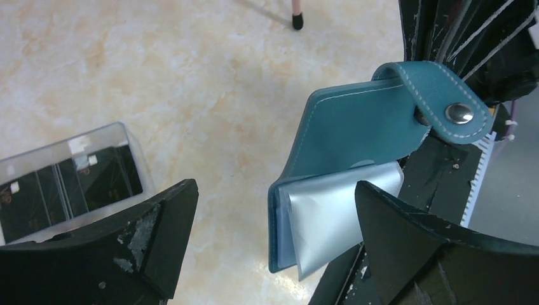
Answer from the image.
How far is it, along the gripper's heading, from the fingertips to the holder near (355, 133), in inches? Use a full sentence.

The remaining forward travel before the fingers are even with the holder near (355, 133) is 0.8 inches.

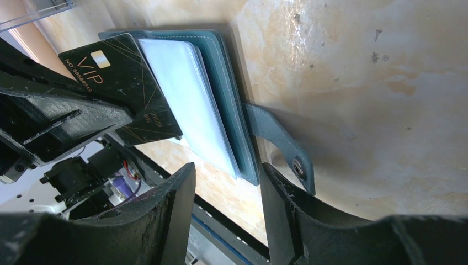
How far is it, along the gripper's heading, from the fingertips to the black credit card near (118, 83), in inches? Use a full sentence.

The remaining forward travel before the fingers are even with the black credit card near (118, 83) is 2.2 inches.

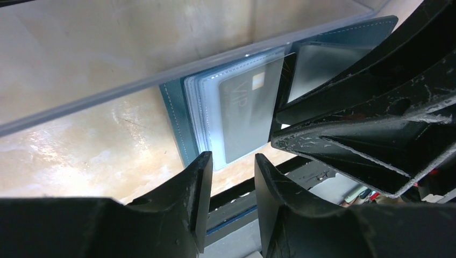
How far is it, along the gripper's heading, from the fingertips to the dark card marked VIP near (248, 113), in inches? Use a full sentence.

The remaining forward travel before the fingers are even with the dark card marked VIP near (248, 113) is 1.1 inches.

